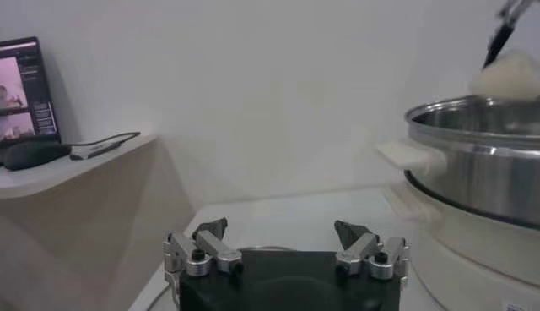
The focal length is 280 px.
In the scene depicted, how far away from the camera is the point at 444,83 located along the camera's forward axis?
0.60 metres

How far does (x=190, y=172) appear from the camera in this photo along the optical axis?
0.71m

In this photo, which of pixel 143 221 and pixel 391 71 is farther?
pixel 143 221

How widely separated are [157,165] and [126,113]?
0.479 feet

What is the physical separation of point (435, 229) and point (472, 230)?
4.3 cm

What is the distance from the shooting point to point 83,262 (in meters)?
0.82

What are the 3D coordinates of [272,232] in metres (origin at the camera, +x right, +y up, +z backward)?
(0.003, -0.150, -0.548)

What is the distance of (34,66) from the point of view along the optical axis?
0.65 meters

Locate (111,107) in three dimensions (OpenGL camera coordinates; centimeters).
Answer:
(-39.2, 12.0, -67.8)

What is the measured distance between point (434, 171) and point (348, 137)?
0.39m

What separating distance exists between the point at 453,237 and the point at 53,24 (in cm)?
86.9

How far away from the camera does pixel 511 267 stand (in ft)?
0.77

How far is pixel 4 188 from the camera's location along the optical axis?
36.7 centimetres

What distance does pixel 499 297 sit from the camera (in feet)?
0.82

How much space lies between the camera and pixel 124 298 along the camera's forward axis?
845mm

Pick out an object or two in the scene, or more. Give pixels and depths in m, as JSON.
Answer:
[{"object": "steamer", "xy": [481, 160], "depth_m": 0.228}]

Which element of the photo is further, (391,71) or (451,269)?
(391,71)

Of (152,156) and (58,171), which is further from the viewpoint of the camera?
(152,156)
